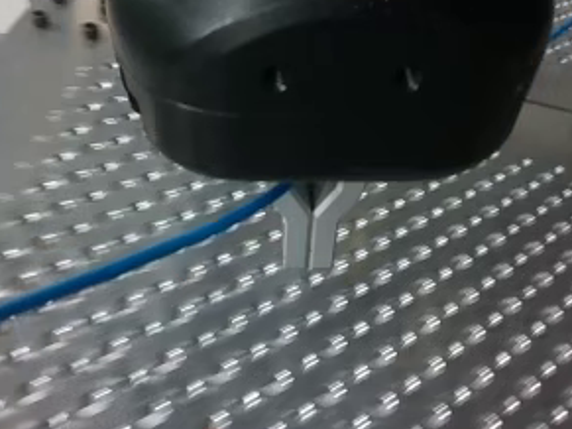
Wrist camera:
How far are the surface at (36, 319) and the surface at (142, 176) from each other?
8.8 centimeters.

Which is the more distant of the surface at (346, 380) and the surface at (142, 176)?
The surface at (142, 176).

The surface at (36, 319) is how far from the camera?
21.0 centimeters.

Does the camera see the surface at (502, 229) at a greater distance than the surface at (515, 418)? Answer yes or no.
Yes.

